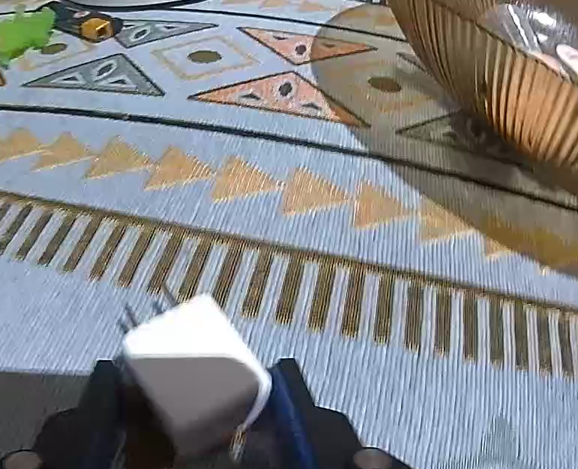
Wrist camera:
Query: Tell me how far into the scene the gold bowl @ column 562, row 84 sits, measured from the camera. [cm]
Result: 12.4 centimetres
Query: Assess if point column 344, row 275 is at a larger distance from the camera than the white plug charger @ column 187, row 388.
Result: Yes
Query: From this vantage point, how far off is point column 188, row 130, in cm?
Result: 19.7 centimetres
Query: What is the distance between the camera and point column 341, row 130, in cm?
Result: 20.6 centimetres
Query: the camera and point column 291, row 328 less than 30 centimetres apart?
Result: Yes
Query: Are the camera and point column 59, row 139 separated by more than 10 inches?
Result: No
